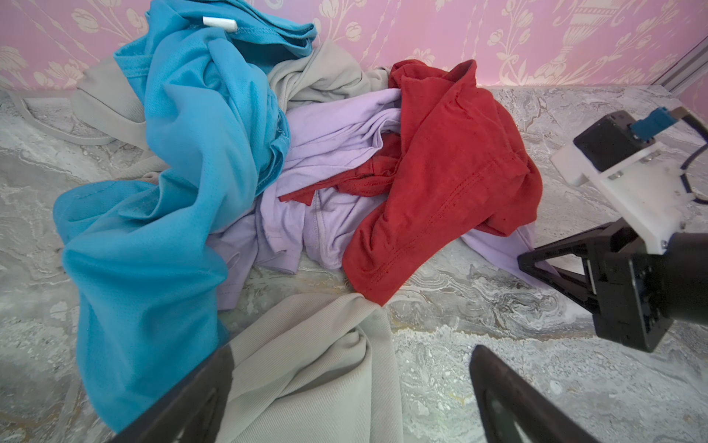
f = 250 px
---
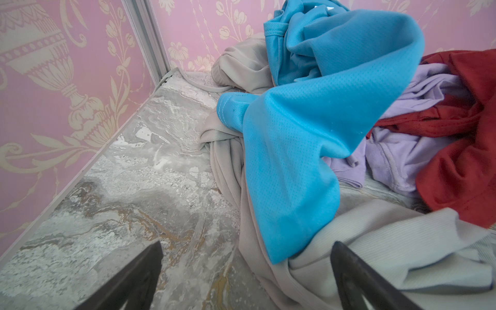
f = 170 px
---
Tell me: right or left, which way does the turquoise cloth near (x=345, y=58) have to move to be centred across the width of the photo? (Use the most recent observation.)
Left.
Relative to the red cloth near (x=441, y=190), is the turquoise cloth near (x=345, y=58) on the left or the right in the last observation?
Left.
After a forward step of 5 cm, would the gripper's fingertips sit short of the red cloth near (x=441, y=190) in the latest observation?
Yes.
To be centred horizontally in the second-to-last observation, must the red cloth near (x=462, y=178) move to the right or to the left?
Left.
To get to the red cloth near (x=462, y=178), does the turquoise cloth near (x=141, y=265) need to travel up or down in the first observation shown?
Up.
